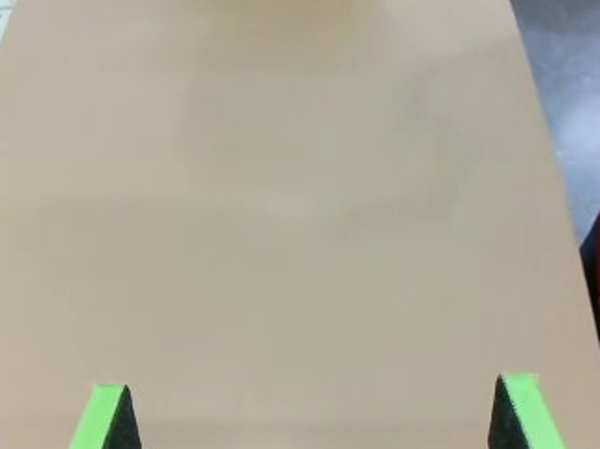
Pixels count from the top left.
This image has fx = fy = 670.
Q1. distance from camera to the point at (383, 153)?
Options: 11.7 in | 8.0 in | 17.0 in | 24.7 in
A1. 24.7 in

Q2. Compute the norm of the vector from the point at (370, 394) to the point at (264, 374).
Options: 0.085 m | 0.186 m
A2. 0.085 m

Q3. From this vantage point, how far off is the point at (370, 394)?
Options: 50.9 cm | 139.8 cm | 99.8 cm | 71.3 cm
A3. 50.9 cm

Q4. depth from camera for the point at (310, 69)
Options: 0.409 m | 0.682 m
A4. 0.682 m

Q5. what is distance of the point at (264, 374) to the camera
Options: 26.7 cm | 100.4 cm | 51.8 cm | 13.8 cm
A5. 51.8 cm

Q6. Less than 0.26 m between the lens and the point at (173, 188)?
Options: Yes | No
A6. No

